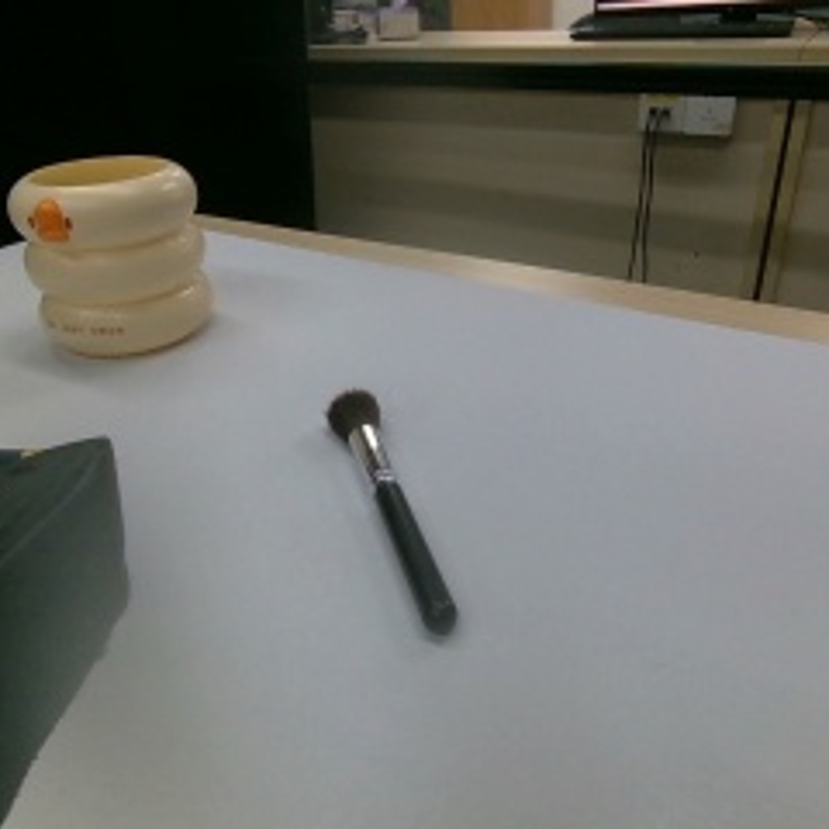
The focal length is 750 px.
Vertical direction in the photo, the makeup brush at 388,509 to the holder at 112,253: up.
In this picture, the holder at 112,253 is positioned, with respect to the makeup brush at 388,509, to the left.
